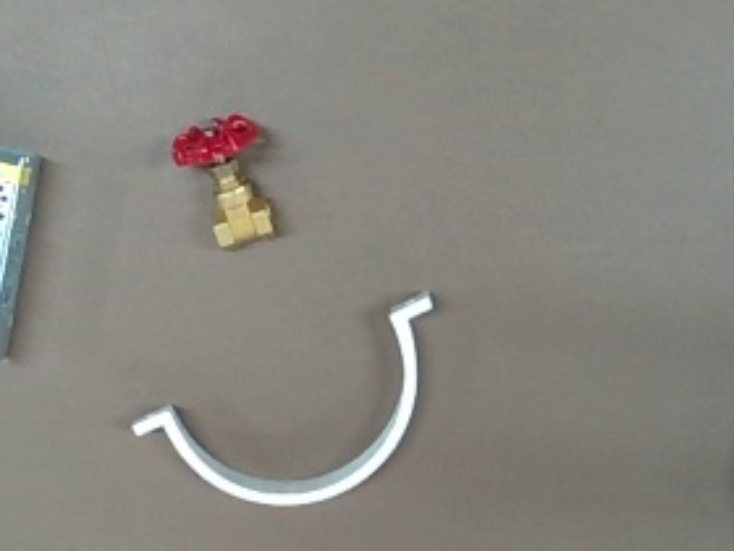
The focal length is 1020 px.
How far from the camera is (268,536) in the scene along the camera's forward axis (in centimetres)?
65.0

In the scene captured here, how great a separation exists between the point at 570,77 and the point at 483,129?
5.9 centimetres

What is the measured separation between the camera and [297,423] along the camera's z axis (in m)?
0.641

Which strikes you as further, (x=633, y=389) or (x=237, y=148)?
(x=633, y=389)

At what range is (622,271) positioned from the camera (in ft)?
2.075

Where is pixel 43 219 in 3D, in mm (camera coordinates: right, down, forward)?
(-201, -35, 624)

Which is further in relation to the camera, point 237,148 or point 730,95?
point 730,95

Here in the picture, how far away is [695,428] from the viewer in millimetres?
645

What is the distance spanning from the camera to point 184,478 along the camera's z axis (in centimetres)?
64.4

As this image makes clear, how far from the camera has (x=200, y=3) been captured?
2.000 feet

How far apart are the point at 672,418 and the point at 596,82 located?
8.39 inches

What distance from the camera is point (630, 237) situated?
0.630m

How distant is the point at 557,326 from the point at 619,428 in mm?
77

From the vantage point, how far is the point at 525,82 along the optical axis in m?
0.618

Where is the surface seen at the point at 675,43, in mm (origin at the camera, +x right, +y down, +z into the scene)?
(181, -136, 617)

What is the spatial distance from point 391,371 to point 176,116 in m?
0.205

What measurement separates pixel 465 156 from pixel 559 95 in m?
0.066

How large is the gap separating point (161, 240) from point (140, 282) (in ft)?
0.097

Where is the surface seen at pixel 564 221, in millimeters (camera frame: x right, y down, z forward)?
(120, -32, 628)

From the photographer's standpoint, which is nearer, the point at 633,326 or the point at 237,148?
the point at 237,148

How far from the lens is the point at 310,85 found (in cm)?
61.6
